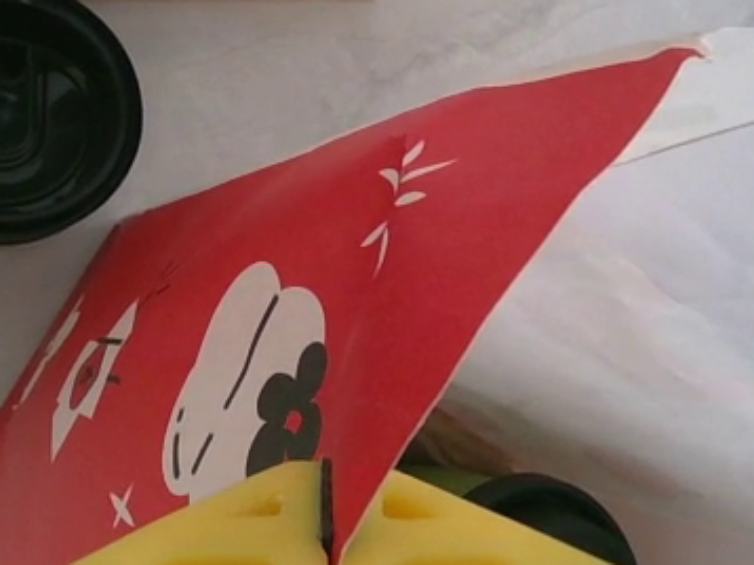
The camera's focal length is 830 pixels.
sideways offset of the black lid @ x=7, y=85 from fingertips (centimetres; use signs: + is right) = -11
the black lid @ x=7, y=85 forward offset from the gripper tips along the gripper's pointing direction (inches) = 8
